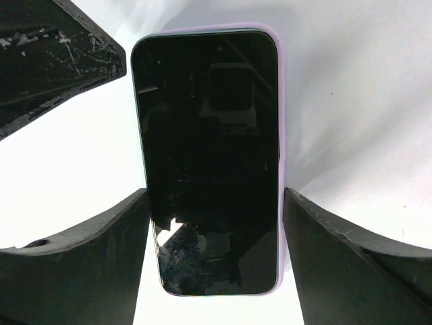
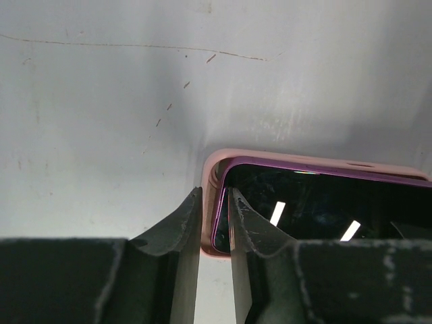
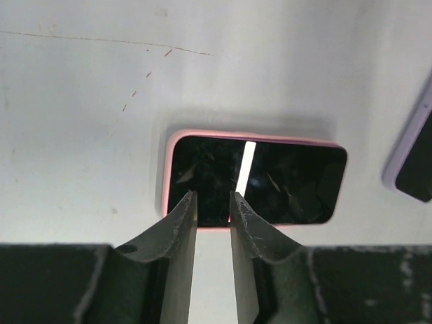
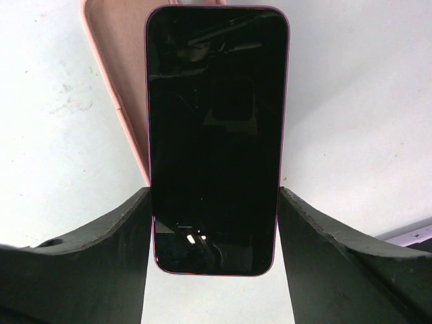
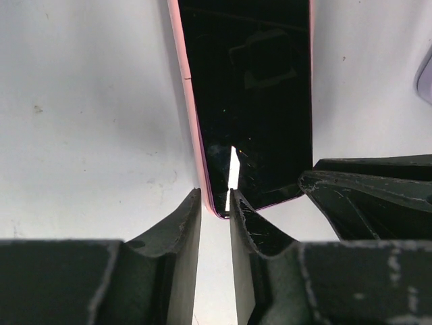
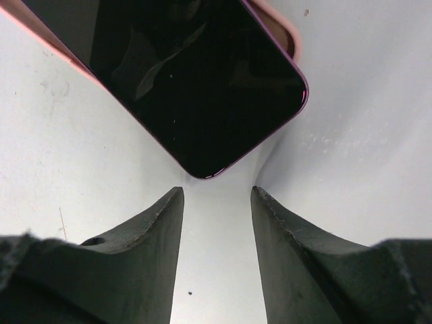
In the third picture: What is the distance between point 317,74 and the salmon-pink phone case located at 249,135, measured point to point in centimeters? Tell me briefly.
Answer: Estimated: 7.8 centimetres.
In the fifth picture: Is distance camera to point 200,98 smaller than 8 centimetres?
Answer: no
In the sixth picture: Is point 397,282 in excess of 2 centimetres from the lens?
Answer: yes
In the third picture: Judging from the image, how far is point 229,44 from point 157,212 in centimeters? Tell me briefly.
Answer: Estimated: 13.1 centimetres.
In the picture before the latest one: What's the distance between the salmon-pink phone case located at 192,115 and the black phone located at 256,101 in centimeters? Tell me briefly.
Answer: Estimated: 3.7 centimetres.
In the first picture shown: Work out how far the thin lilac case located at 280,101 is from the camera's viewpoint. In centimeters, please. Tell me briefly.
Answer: 13.7 centimetres from the camera.
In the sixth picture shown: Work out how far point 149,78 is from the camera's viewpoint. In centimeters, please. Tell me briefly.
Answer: Roughly 12.8 centimetres.
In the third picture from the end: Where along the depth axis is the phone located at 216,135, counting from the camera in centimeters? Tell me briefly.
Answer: 13.6 centimetres.
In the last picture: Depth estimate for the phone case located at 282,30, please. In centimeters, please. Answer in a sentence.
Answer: I'd say 12.4 centimetres.
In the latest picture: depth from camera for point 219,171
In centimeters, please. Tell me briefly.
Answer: 13.9 centimetres, roughly.
